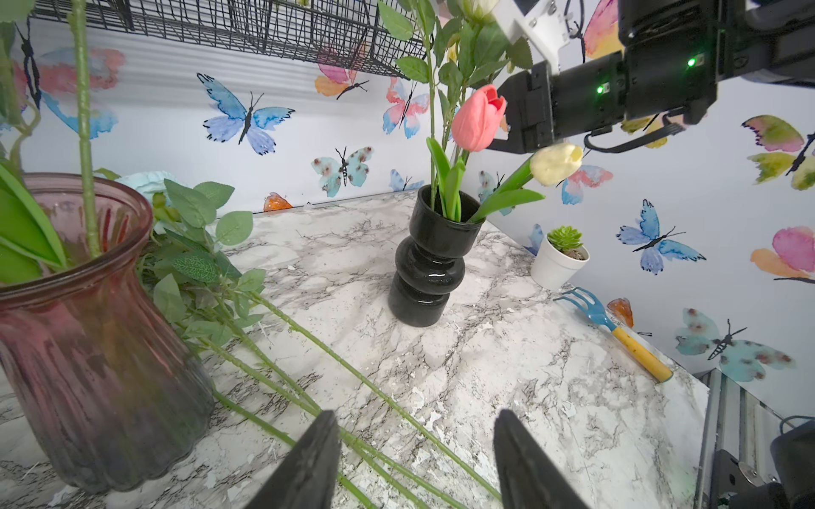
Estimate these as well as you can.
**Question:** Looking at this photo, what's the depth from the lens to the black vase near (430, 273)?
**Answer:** 38.1 centimetres.

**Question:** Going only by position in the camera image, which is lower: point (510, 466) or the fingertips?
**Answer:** Point (510, 466).

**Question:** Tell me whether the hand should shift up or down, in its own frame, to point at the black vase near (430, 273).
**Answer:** Down.

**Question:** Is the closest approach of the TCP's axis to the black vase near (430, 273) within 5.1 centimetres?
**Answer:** No.

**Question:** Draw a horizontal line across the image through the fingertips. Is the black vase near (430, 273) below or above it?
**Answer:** Above.

